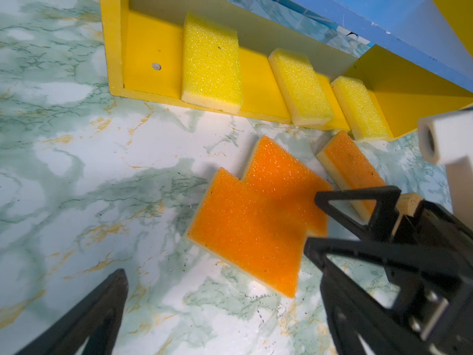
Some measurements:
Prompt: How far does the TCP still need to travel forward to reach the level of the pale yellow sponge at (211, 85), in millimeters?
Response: 172

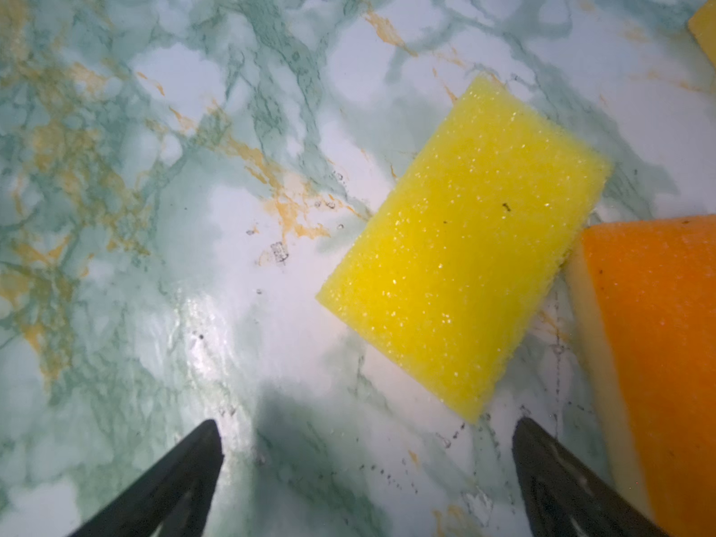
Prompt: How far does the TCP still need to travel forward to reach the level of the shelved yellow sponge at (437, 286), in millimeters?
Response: 36

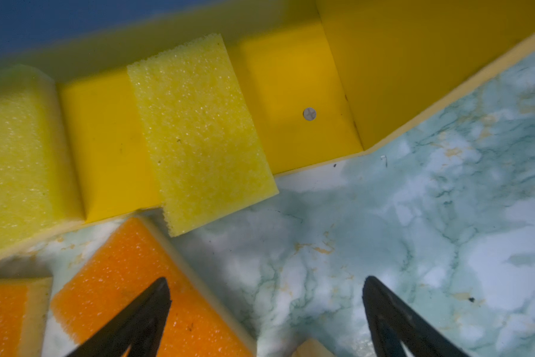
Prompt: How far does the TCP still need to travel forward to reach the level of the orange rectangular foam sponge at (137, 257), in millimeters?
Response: 30

